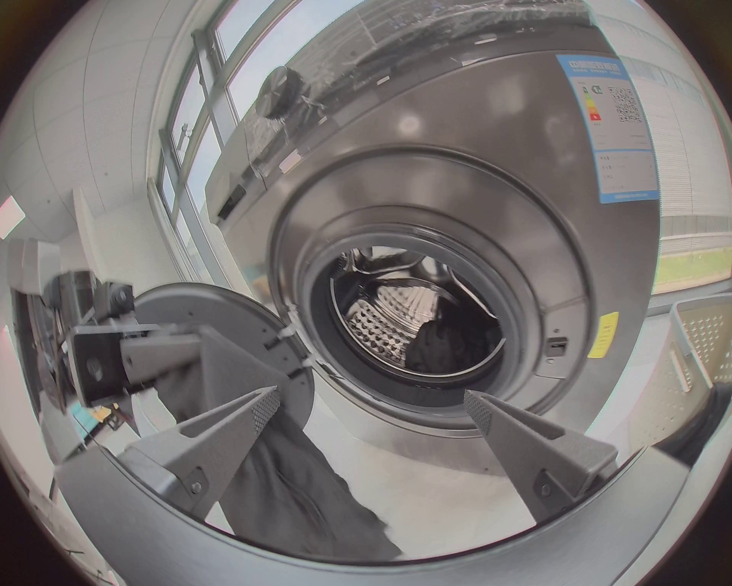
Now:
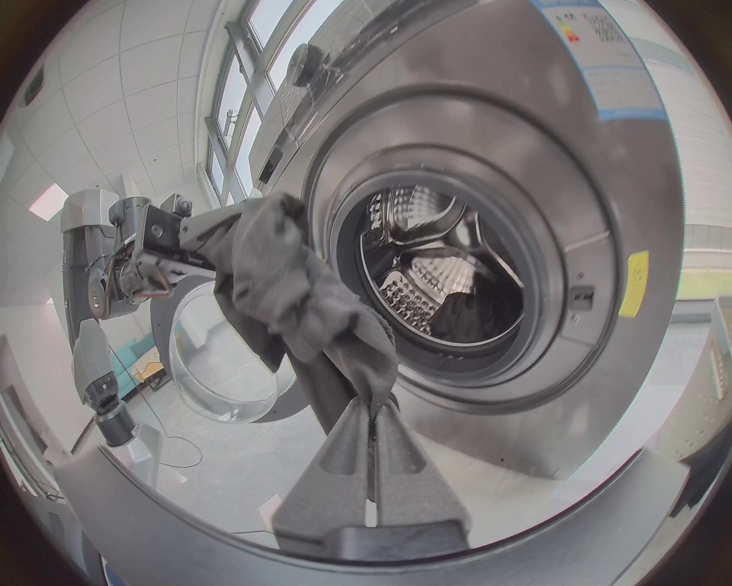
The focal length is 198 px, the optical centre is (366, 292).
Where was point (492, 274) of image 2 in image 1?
[456, 300]
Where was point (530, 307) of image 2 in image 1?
[510, 357]
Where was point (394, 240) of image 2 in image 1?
[359, 270]
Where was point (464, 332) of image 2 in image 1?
[438, 362]
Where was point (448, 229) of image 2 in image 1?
[415, 262]
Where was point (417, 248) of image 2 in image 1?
[383, 278]
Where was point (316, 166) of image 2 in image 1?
[285, 211]
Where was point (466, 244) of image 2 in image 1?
[431, 273]
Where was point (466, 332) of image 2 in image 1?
[440, 362]
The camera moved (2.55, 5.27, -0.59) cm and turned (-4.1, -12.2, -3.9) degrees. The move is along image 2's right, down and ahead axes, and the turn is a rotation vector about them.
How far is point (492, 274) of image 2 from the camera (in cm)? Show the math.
Match in image 1: (456, 300)
Lens distortion: too large to triangulate
Estimated depth ≈ 43.3 cm
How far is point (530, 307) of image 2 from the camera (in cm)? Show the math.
Match in image 1: (510, 357)
Lens distortion: too large to triangulate
Estimated depth ≈ 15.8 cm
